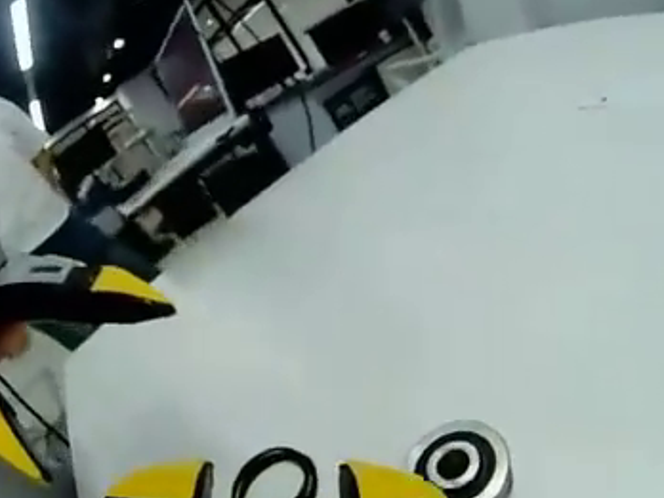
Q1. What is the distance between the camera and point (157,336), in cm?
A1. roughly 38 cm

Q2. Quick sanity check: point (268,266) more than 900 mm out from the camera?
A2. no

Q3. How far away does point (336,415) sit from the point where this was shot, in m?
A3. roughly 0.20 m

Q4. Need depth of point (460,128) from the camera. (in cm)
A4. roughly 47 cm

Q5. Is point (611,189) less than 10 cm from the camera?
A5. no

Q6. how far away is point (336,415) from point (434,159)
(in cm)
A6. roughly 31 cm

